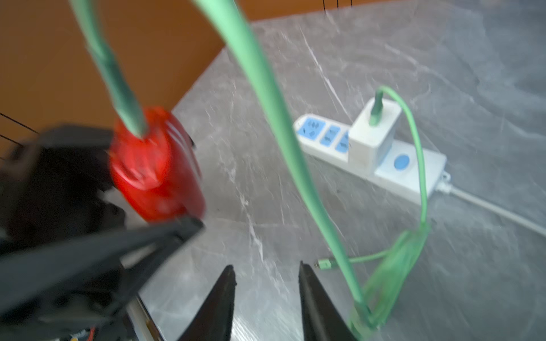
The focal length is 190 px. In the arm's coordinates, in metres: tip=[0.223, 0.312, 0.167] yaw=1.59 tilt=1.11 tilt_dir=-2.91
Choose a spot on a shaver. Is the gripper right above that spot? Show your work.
Shaver: at (156, 171)
Where the gripper would land: (322, 294)
Offset right in the picture: about -0.029 m
Offset up in the picture: about 0.032 m
Picture right, in the arm's axes = (cos(yaw), sin(yaw)) = (cos(1.59), sin(1.59)) = (-0.019, 1.000)
Picture up, in the arm's axes = (-sin(yaw), cos(yaw)) = (-1.000, -0.019)
Move = offset right * picture right + offset up * picture up = -0.029 * (-0.019, 1.000) + 0.032 * (-1.000, -0.019) = (-0.031, -0.030) m
Goal = tip + move = (0.223, 0.312) + (-0.031, -0.030) = (0.192, 0.282) m
Distance to move = sqrt((-0.031)^2 + (-0.030)^2) = 0.043 m
Lined up (within 0.02 m)? 0.043 >= 0.02, so no
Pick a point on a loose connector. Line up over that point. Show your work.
Loose connector: at (325, 264)
Where the gripper would land: (322, 294)
Offset right in the picture: about 0.007 m
Offset up in the picture: about 0.028 m
Picture right, in the arm's axes = (cos(yaw), sin(yaw)) = (cos(1.59), sin(1.59)) = (-0.019, 1.000)
Picture up, in the arm's axes = (-sin(yaw), cos(yaw)) = (-1.000, -0.019)
Move = offset right * picture right + offset up * picture up = 0.007 * (-0.019, 1.000) + 0.028 * (-1.000, -0.019) = (-0.028, 0.006) m
Goal = tip + move = (0.223, 0.312) + (-0.028, 0.006) = (0.195, 0.318) m
Distance to move = sqrt((-0.028)^2 + 0.006^2) = 0.029 m
Lined up before moving (within 0.02 m)? 0.029 >= 0.02, so no
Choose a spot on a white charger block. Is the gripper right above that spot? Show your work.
White charger block: at (374, 133)
Where the gripper would land: (322, 294)
Offset right in the picture: about 0.082 m
Offset up in the picture: about 0.118 m
Picture right, in the arm's axes = (cos(yaw), sin(yaw)) = (cos(1.59), sin(1.59)) = (-0.019, 1.000)
Picture up, in the arm's axes = (-sin(yaw), cos(yaw)) = (-1.000, -0.019)
Move = offset right * picture right + offset up * picture up = 0.082 * (-0.019, 1.000) + 0.118 * (-1.000, -0.019) = (-0.120, 0.080) m
Goal = tip + move = (0.223, 0.312) + (-0.120, 0.080) = (0.103, 0.392) m
Distance to move = sqrt((-0.120)^2 + 0.080^2) = 0.144 m
Lined up (within 0.02 m)? 0.144 >= 0.02, so no
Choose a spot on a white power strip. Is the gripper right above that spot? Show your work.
White power strip: at (325, 136)
Where the gripper would land: (322, 294)
Offset right in the picture: about 0.036 m
Offset up in the picture: about 0.176 m
Picture right, in the arm's axes = (cos(yaw), sin(yaw)) = (cos(1.59), sin(1.59)) = (-0.019, 1.000)
Picture up, in the arm's axes = (-sin(yaw), cos(yaw)) = (-1.000, -0.019)
Move = offset right * picture right + offset up * picture up = 0.036 * (-0.019, 1.000) + 0.176 * (-1.000, -0.019) = (-0.177, 0.033) m
Goal = tip + move = (0.223, 0.312) + (-0.177, 0.033) = (0.046, 0.345) m
Distance to move = sqrt((-0.177)^2 + 0.033^2) = 0.180 m
Lined up (within 0.02 m)? 0.180 >= 0.02, so no
